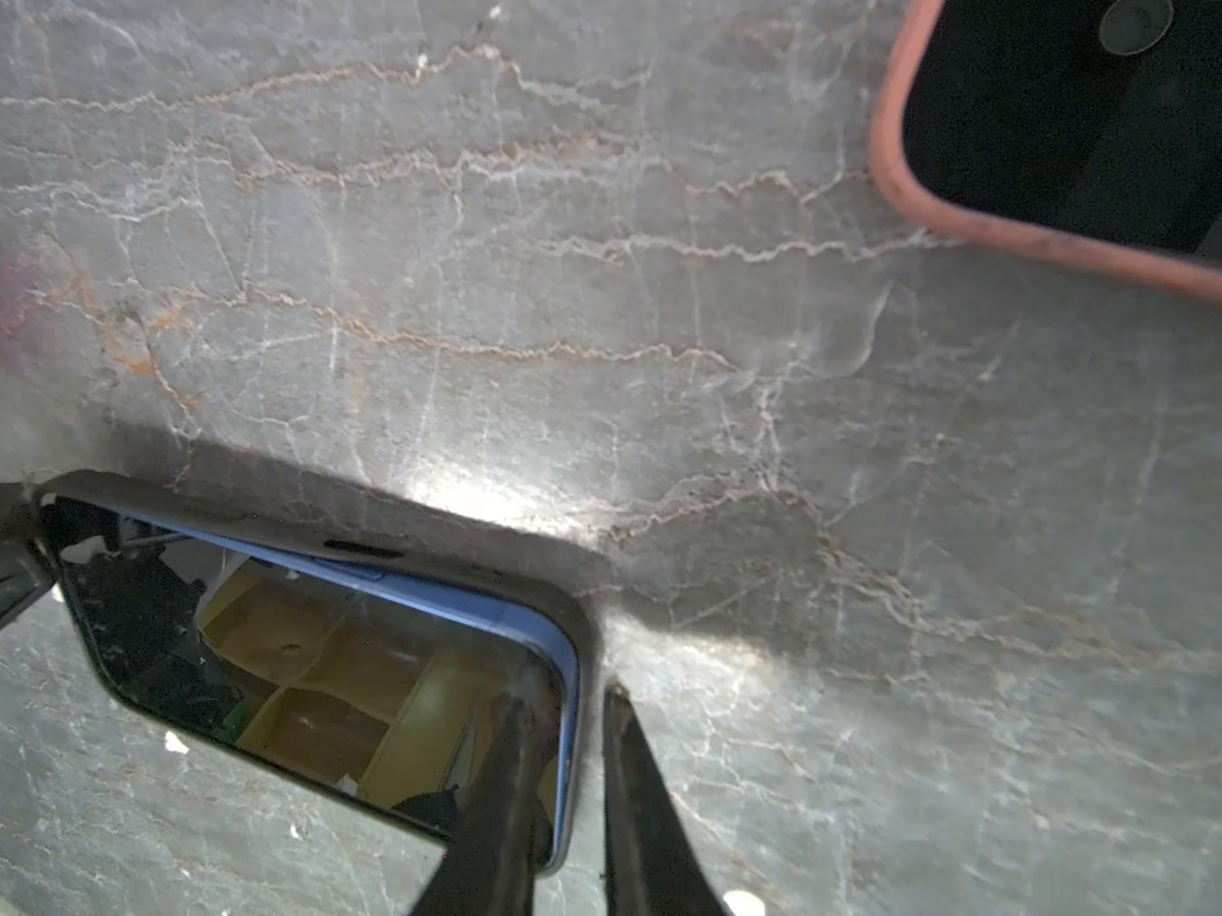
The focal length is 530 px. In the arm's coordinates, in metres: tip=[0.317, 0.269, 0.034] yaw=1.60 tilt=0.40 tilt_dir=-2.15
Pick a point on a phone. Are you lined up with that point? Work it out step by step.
Phone: pixel (1086, 124)
Where the gripper would land: (577, 691)
Offset right in the picture ~ 0.066 m
Offset up in the picture ~ 0.090 m
Picture right, in the arm's axes = (cos(yaw), sin(yaw)) = (cos(1.60), sin(1.60)) = (-0.029, 1.000)
Picture up, in the arm's axes = (-sin(yaw), cos(yaw)) = (-1.000, -0.029)
Move = offset right * picture right + offset up * picture up = 0.066 * (-0.029, 1.000) + 0.090 * (-1.000, -0.029) = (-0.092, 0.063) m
Target = tip + move = (0.317, 0.269) + (-0.092, 0.063) = (0.225, 0.332) m
Length of the move = sqrt((-0.092)**2 + 0.063**2) = 0.112 m
Lined up (within 0.02 m)? 0.112 >= 0.02, so no
